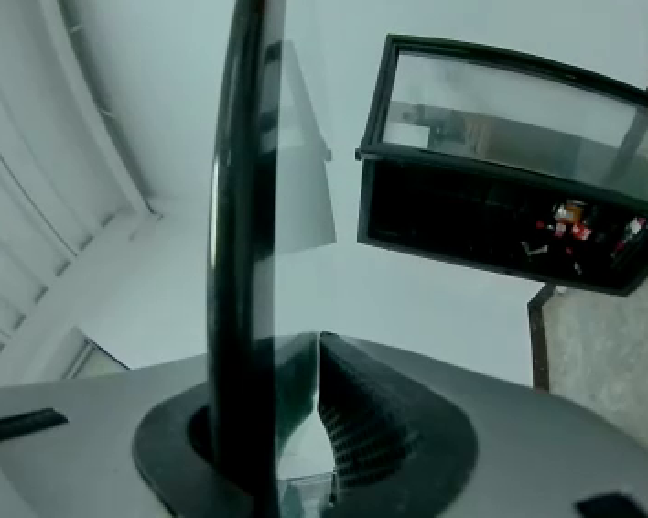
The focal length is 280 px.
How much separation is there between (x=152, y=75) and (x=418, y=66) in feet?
4.22

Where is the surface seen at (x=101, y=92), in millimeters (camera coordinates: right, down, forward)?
(-1409, -959, 1218)

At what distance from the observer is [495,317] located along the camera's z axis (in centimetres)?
134.4

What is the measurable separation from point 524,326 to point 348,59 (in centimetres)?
152.2

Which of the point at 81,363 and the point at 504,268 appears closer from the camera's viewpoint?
the point at 504,268

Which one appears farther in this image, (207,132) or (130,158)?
(130,158)

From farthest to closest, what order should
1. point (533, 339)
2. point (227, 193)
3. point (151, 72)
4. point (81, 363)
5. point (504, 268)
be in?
point (81, 363) → point (533, 339) → point (151, 72) → point (504, 268) → point (227, 193)

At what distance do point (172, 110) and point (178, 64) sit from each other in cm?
28.5

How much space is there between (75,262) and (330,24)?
2146 millimetres

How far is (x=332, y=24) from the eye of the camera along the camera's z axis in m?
0.71

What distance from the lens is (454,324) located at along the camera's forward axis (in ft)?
4.42

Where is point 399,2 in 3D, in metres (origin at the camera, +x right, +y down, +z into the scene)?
(0.248, -0.770, 0.602)

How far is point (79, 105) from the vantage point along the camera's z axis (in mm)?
1096

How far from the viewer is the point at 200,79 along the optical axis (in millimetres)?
1014

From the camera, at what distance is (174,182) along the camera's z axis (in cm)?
168.5

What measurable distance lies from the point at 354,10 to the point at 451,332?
1.44 metres

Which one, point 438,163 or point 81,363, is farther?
point 81,363

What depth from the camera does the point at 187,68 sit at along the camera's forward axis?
981 millimetres

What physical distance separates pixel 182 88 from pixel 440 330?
174.3 cm

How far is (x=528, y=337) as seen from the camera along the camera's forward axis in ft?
4.16

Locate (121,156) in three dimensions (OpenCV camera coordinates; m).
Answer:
(-1.457, -0.664, 1.606)

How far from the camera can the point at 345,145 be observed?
1.09 m

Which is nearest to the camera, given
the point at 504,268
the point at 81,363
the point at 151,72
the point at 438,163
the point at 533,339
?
the point at 438,163
